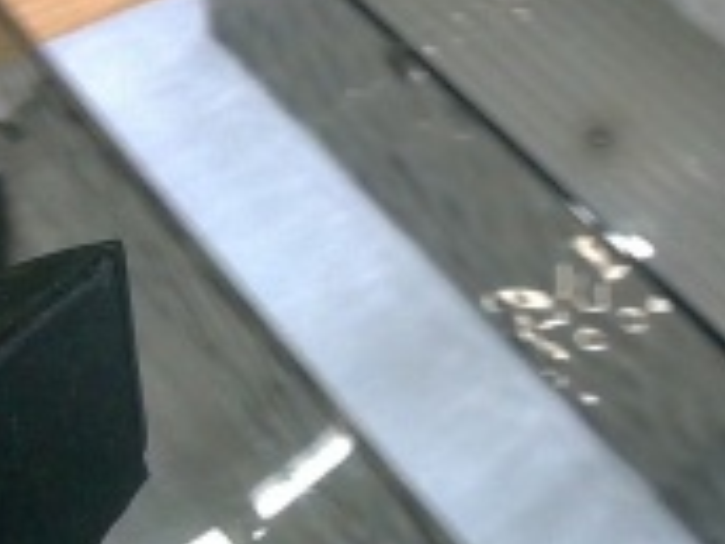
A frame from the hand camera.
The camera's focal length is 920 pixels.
Prompt: Of the spot at pixel (398, 331) and the spot at pixel (588, 288), which one is farther from the camera?
Response: the spot at pixel (398, 331)

Prompt: Tell me the distance from the viewpoint to the spot at pixel (710, 335). A rough figure will do.
Response: ~174 mm

Prompt: Please tell me whether the spot at pixel (448, 65) or the spot at pixel (259, 398) is farther from the camera.
Response: the spot at pixel (448, 65)

